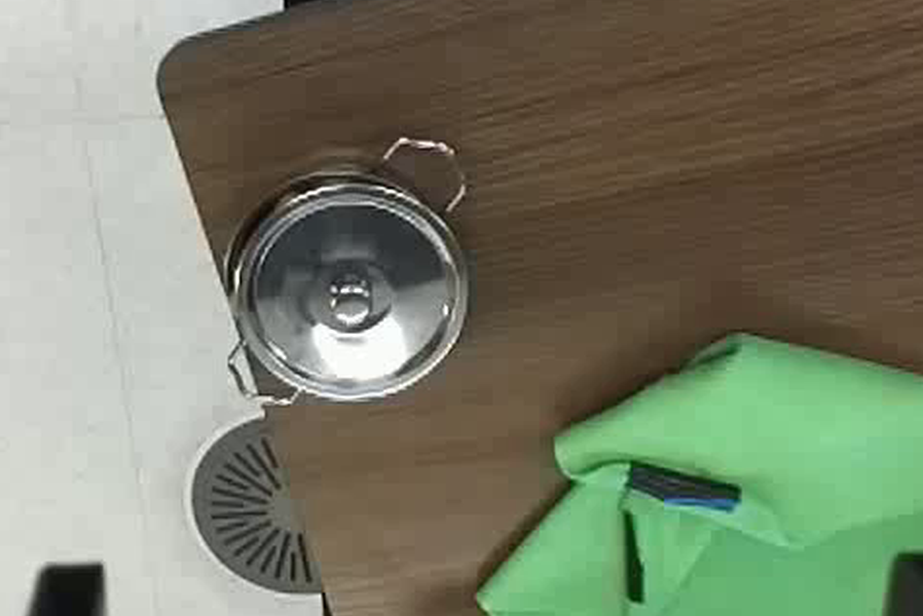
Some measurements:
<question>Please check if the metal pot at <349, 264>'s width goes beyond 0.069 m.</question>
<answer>Yes</answer>
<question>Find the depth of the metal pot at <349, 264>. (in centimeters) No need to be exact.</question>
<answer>62 cm</answer>
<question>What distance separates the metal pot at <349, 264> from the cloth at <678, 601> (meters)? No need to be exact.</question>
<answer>0.25 m</answer>
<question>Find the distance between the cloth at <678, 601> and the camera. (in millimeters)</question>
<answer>707 mm</answer>
